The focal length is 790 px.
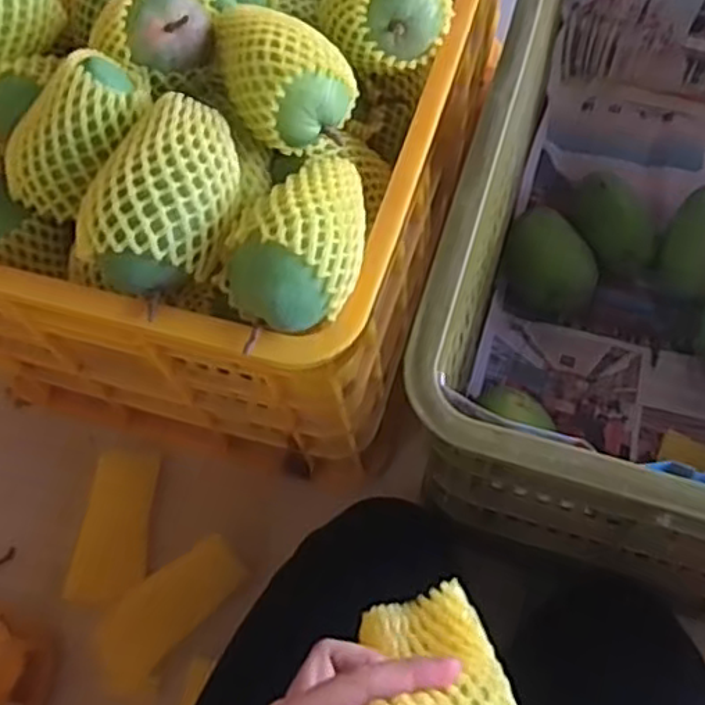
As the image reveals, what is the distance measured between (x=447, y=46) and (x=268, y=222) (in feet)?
0.721

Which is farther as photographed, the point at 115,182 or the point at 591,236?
the point at 591,236

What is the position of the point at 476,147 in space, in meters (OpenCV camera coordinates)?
(0.085, -0.140, 0.526)

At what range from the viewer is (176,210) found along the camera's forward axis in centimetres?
47.0

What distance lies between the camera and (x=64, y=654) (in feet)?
2.263

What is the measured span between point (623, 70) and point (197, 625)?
72.2 centimetres

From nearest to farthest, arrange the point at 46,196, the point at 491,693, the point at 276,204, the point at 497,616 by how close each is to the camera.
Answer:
the point at 491,693 < the point at 276,204 < the point at 46,196 < the point at 497,616

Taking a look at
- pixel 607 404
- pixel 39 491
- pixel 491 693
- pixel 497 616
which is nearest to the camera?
pixel 491 693

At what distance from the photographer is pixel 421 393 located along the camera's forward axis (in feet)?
1.509

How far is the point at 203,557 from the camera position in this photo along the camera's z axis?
2.287 feet

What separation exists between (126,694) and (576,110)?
2.349 ft

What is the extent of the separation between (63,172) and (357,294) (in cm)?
21.1

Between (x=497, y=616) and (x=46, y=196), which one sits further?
(x=497, y=616)

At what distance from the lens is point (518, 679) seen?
0.610 metres

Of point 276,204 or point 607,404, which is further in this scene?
point 607,404

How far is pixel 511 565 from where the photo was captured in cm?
66.1

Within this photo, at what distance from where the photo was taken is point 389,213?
50.6 cm

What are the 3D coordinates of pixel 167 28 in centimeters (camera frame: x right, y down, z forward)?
(-12.6, -22.0, 52.0)

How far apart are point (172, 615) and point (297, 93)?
0.441m

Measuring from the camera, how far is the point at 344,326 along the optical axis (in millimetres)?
482

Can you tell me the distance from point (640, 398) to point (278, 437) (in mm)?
332

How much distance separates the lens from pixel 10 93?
0.567 metres

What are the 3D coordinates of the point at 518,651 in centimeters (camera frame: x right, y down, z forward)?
(12.4, 21.8, 62.0)
